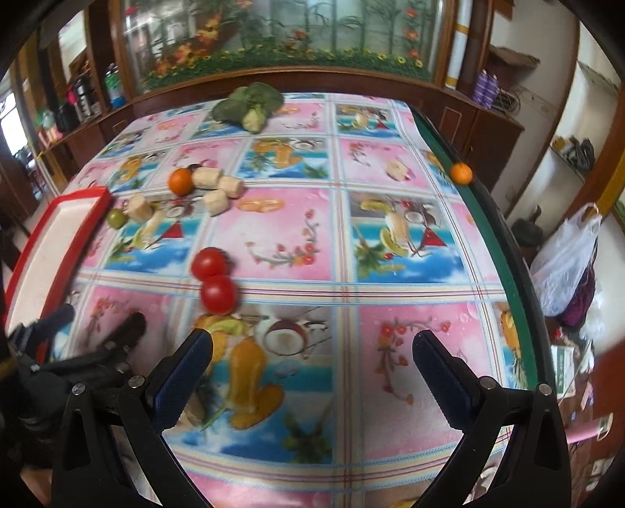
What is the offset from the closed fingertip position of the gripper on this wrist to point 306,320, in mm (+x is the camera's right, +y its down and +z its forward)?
(-4, 10, 55)

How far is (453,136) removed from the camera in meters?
1.05

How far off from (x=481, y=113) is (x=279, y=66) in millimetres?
1074

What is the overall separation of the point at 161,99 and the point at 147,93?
0.13 metres

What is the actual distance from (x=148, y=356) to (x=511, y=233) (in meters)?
0.43

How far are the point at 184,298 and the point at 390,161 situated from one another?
0.32m

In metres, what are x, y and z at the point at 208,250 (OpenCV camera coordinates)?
(-0.085, -0.008, 0.188)

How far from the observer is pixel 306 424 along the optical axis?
0.447 feet

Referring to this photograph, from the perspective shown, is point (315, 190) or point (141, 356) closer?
point (141, 356)

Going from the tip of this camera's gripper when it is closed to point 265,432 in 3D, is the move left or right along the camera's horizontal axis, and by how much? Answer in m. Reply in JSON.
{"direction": "left", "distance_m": 0.032}

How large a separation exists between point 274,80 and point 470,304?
48.66 inches

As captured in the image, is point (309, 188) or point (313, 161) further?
point (313, 161)

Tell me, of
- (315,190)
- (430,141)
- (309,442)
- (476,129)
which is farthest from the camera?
(476,129)

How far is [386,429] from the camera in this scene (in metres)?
0.13

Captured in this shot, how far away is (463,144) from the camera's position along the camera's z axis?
1.03 m

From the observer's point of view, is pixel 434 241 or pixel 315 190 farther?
pixel 315 190

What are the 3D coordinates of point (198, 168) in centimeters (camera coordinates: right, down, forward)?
(-14.1, -11.6, 26.3)

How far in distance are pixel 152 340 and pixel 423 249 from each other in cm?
27.0

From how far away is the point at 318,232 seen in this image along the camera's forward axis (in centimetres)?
23.7

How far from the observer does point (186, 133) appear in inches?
15.44

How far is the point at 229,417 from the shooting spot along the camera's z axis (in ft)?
0.45

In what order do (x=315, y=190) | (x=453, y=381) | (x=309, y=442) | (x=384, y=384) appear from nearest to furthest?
(x=453, y=381) < (x=309, y=442) < (x=384, y=384) < (x=315, y=190)

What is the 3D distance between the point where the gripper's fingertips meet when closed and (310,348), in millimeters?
51

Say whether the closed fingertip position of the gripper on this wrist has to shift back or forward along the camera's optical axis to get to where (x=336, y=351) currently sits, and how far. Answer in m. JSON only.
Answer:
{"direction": "forward", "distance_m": 0.041}

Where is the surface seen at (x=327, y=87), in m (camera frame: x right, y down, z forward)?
(0.085, -0.863, 0.972)

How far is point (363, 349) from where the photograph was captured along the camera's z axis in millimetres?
171

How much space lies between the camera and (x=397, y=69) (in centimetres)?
89.2
